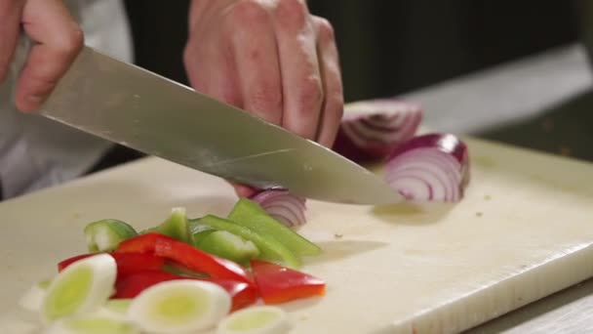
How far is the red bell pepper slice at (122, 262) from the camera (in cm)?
79.5
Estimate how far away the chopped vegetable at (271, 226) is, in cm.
84.4
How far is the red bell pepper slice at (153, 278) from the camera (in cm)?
78.4
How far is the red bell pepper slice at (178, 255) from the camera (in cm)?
79.6
